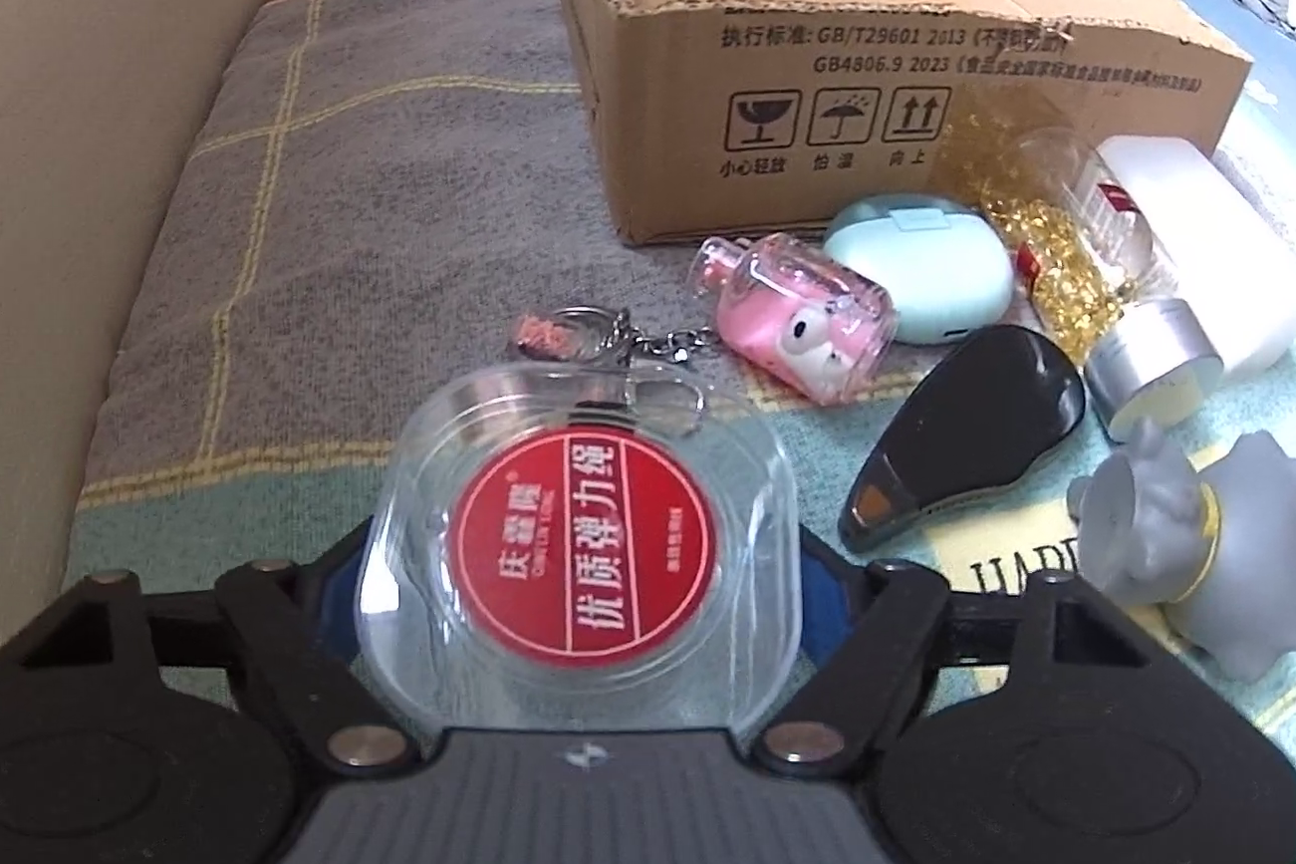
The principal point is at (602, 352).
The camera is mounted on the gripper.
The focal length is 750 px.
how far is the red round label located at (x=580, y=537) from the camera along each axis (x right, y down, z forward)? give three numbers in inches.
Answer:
(0.0, 1.2, 4.6)
